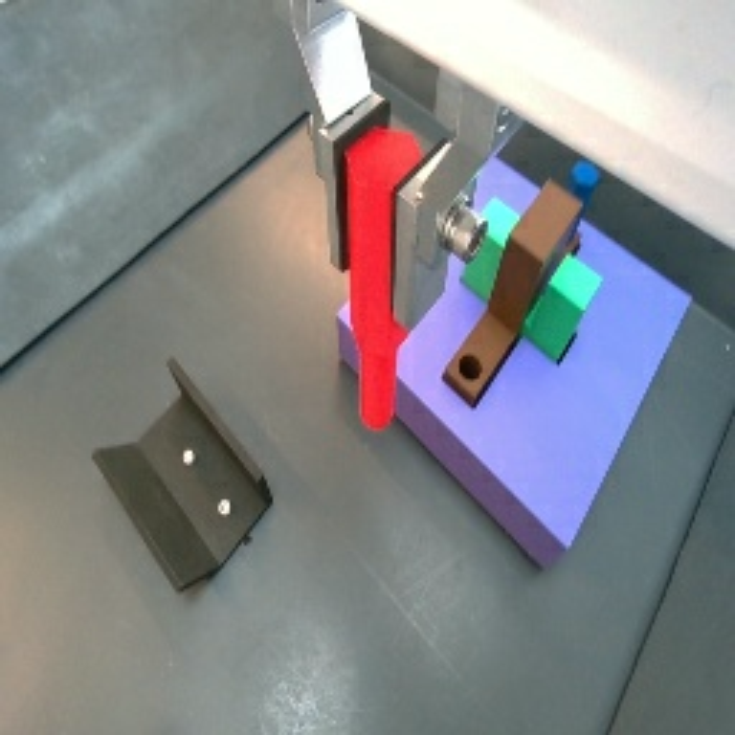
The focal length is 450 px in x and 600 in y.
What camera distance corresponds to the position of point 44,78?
1.412 ft

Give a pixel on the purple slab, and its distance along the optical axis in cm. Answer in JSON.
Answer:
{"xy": [590, 432], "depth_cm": 35.0}

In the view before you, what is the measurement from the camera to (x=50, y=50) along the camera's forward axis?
0.428 metres

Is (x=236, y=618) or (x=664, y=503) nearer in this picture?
(x=236, y=618)

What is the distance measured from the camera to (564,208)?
33.6 centimetres

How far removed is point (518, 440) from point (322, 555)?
0.559 ft

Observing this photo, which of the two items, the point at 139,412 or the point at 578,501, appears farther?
the point at 139,412

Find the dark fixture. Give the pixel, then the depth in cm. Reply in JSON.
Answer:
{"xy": [179, 475], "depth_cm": 38.6}

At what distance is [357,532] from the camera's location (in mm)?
373

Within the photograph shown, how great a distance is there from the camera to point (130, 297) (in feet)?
1.545

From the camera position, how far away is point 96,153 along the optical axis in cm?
46.5

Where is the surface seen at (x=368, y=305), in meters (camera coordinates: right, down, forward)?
(0.003, -0.015, 0.148)

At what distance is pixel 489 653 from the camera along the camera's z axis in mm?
336

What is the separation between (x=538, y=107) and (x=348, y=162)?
0.067m

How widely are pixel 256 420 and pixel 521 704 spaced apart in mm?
274

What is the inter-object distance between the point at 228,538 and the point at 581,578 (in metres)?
0.287

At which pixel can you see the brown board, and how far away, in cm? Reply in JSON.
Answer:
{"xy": [503, 297], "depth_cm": 36.2}

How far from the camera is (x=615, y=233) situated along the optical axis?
495mm

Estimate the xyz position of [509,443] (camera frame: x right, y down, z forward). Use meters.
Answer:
(0.116, 0.044, 0.347)

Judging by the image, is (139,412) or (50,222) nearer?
(139,412)
